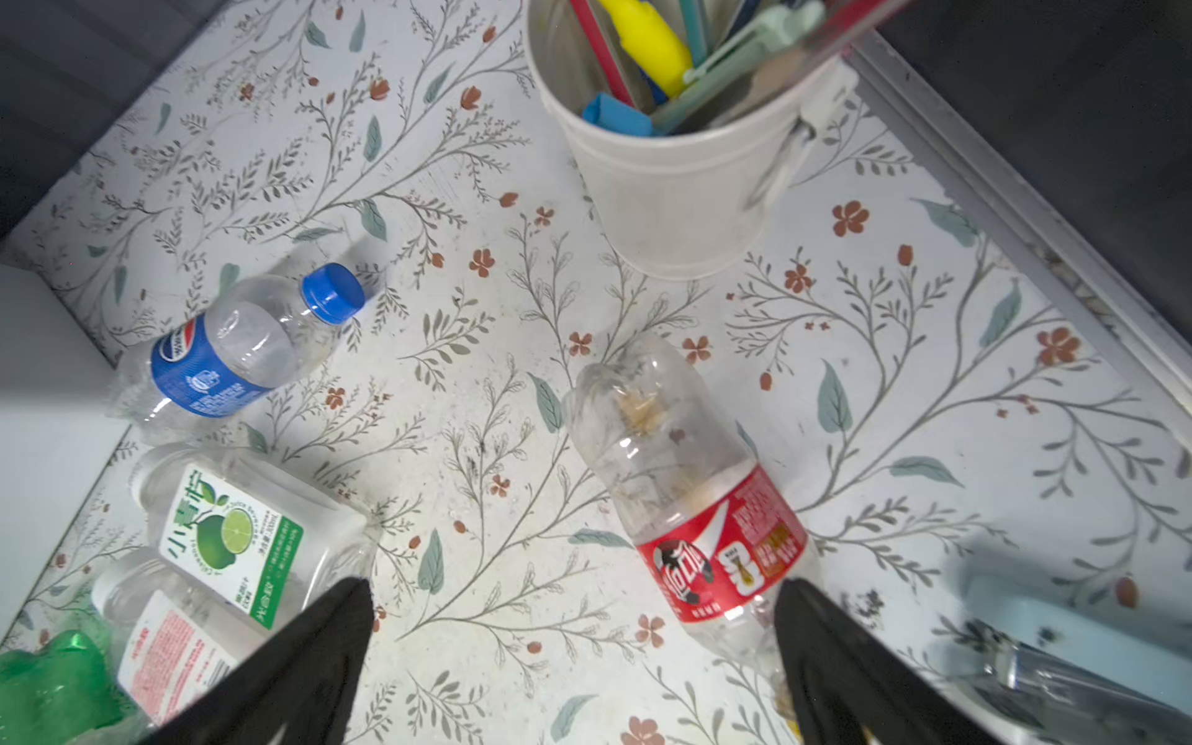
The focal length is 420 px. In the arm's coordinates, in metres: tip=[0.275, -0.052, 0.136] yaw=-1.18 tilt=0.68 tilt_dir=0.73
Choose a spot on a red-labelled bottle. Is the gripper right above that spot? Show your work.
Red-labelled bottle: at (709, 515)
Spot straight below the gripper: (635, 510)
Gap right in the picture ~ 0.034 m
Gap up in the picture ~ 0.009 m
Picture right, in the arm's axes = (cos(yaw), sin(yaw)) = (cos(-1.18), sin(-1.18)) = (0.381, -0.925)
Picture up, in the arm's axes = (-sin(yaw), cos(yaw)) = (0.925, 0.381)
Move = gap right * picture right + gap up * picture up = 0.034 * (0.381, -0.925) + 0.009 * (0.925, 0.381) = (0.021, -0.028) m
New position = tip + move = (0.275, -0.052) + (0.021, -0.028) = (0.296, -0.080) m
Length of the move = sqrt(0.021**2 + (-0.028)**2) = 0.035 m
Lined up (within 0.02 m)? 0.035 >= 0.02, so no
